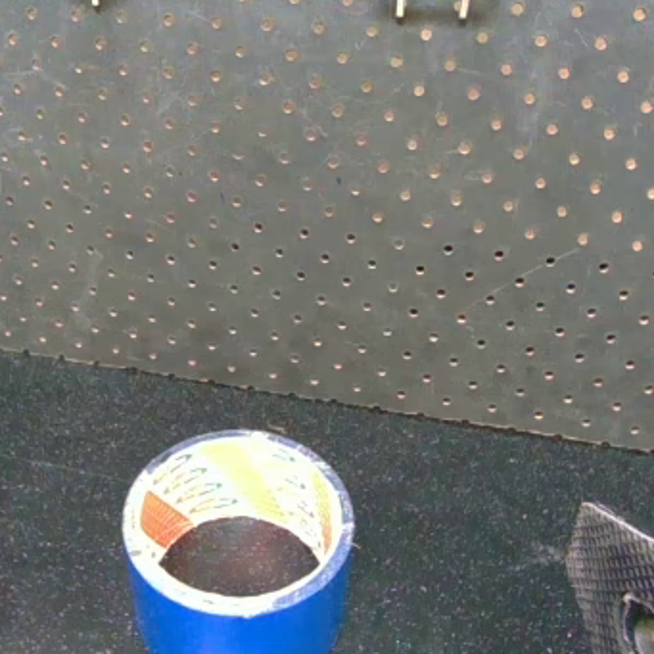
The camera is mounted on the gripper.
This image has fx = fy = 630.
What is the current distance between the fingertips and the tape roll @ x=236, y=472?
19.4 centimetres
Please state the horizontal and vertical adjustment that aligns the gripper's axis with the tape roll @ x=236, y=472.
2.2 centimetres to the left, 12.3 centimetres down
